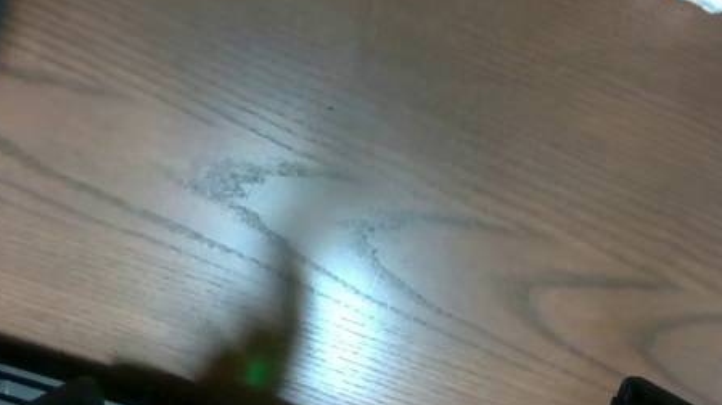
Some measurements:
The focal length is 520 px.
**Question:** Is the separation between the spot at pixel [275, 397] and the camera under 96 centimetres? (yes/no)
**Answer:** yes

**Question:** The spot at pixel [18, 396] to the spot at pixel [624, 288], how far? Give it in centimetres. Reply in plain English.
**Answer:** The spot at pixel [624, 288] lies at a distance from the spot at pixel [18, 396] of about 43.1 centimetres.

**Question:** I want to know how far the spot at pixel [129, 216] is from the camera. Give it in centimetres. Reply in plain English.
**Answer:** From where the picture was taken, the spot at pixel [129, 216] is about 33.6 centimetres away.

